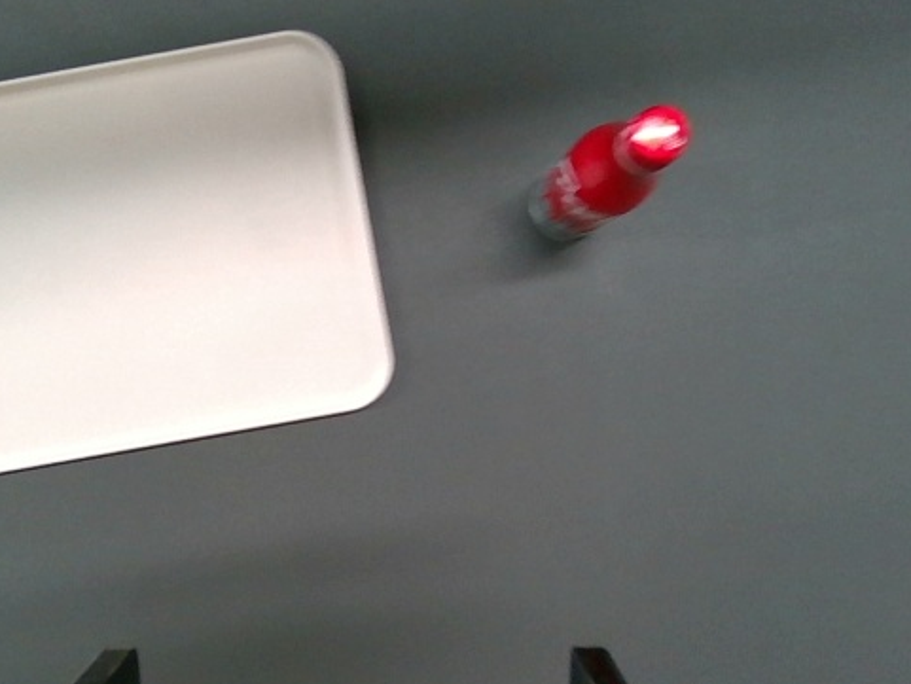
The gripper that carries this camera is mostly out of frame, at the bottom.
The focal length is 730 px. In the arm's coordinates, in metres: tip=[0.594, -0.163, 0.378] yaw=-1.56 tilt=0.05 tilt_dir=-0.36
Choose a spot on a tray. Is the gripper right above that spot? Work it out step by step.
Tray: at (101, 249)
Spot straight below the gripper: (373, 441)
Error right in the picture ≈ -0.190 m
Error up in the picture ≈ 0.142 m
Picture right, in the arm's axes = (cos(yaw), sin(yaw)) = (cos(-1.56), sin(-1.56)) = (0.011, -1.000)
Picture up, in the arm's axes = (-sin(yaw), cos(yaw)) = (1.000, 0.011)
Move = error right * picture right + error up * picture up = -0.190 * (0.011, -1.000) + 0.142 * (1.000, 0.011) = (0.140, 0.192) m
New position = tip + move = (0.594, -0.163) + (0.140, 0.192) = (0.734, 0.029) m
Distance to move = sqrt(0.140^2 + 0.192^2) = 0.238 m
Lined up (within 0.02 m)? 0.238 >= 0.02, so no
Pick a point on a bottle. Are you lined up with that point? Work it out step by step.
Bottle: at (605, 180)
Spot straight below the gripper: (373, 441)
Error right in the picture ≈ 0.130 m
Error up in the picture ≈ 0.154 m
Picture right, in the arm's axes = (cos(yaw), sin(yaw)) = (cos(-1.56), sin(-1.56)) = (0.011, -1.000)
Picture up, in the arm's axes = (-sin(yaw), cos(yaw)) = (1.000, 0.011)
Move = error right * picture right + error up * picture up = 0.130 * (0.011, -1.000) + 0.154 * (1.000, 0.011) = (0.155, -0.128) m
New position = tip + move = (0.594, -0.163) + (0.155, -0.128) = (0.749, -0.291) m
Distance to move = sqrt(0.155^2 + (-0.128)^2) = 0.201 m
Lined up (within 0.02 m)? 0.201 >= 0.02, so no
